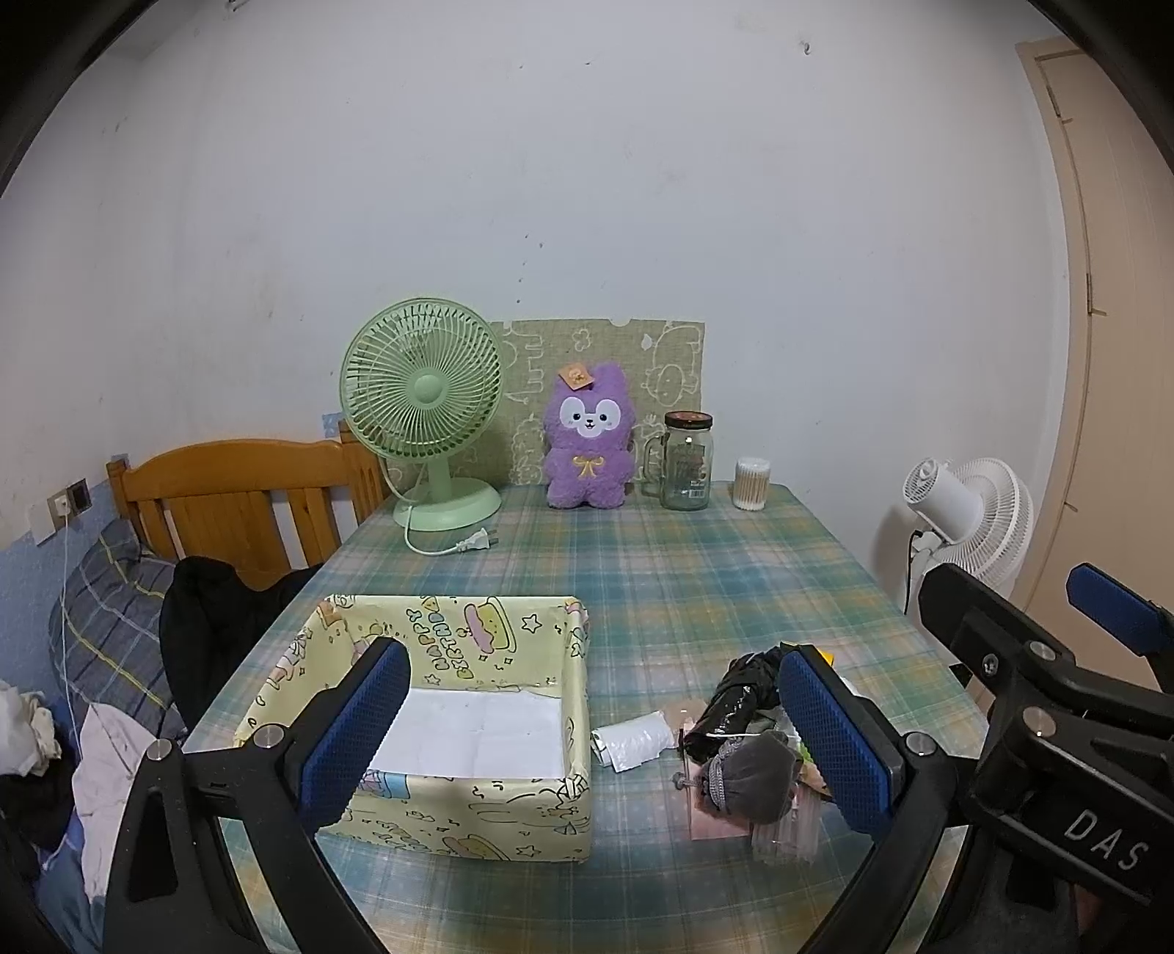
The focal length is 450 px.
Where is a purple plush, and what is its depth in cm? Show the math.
Pixel: (587, 445)
Opposite edges: (588, 366), (588, 506)
Size in pixels = 506 - 366 = 140 px
Real size: about 22.1 cm
Depth = focal length * real size / size in pixels = 450 * 22.1 / 140 = 71.0 cm
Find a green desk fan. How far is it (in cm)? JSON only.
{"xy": [425, 412], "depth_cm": 51.7}
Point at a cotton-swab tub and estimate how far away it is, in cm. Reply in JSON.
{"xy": [751, 483], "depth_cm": 65.9}
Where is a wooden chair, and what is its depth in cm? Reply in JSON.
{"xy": [235, 500], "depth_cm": 75.0}
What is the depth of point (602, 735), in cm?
28.3
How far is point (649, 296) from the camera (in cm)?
66.0
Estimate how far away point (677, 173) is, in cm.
56.8
